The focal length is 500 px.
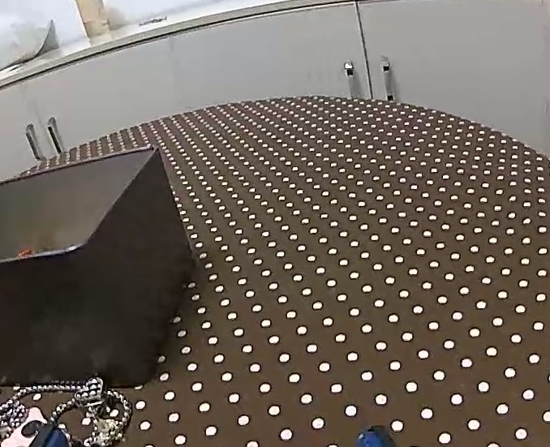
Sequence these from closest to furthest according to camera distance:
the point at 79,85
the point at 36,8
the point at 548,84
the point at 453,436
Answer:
the point at 453,436 < the point at 548,84 < the point at 79,85 < the point at 36,8

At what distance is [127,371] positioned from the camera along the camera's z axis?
18.9 centimetres

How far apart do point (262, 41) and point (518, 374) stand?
0.896 meters

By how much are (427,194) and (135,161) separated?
163 mm

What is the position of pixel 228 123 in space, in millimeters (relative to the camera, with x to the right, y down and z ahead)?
(-42, -94, 466)

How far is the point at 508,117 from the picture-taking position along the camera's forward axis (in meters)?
0.943

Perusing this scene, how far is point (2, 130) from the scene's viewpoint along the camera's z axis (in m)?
1.113

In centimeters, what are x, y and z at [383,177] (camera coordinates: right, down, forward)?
(6.8, -3.0, 31.2)

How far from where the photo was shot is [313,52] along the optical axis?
0.948 m

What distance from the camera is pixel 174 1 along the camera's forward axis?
136.7 centimetres

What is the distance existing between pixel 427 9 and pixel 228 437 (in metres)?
0.914

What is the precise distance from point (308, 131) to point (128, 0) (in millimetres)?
1231

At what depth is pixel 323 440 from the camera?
0.512ft

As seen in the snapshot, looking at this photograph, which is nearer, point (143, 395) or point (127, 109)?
point (143, 395)

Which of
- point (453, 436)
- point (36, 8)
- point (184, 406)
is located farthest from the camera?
point (36, 8)

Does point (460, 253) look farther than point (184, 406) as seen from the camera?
Yes

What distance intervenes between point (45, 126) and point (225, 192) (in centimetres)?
94.2

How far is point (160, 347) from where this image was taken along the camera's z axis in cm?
20.7

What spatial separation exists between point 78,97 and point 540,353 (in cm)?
109.2

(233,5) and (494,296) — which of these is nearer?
(494,296)

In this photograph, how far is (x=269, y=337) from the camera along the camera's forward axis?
20.4 centimetres

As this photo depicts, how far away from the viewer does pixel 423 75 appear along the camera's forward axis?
93.5 centimetres

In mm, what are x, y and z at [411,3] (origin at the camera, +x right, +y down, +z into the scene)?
(266, -423, 870)
